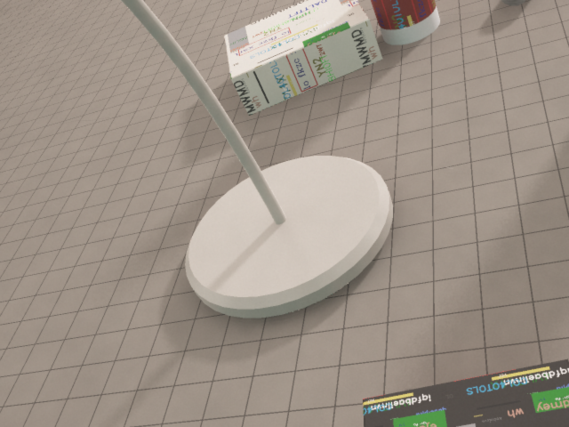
> If I'm looking through this camera, how far away is the box near (x=299, y=51)? A rough figure will do.
599 millimeters
> If I'm looking through this camera, how far away is the point at (x=196, y=92)? A rough figure will do.
397 millimeters
> If I'm looking through this camera, how far away is the point at (x=239, y=173)? A rough figure will do.
562 millimeters
> If I'm looking through this camera, how far away is the point at (x=483, y=85)? A rough figure will do.
526 millimeters
> If I'm looking through this camera, how far away is the point at (x=131, y=142)? A rough figure will do.
678 millimeters
> If I'm looking through this camera, how far away is the point at (x=242, y=52)? A rough figure will do.
637 millimeters
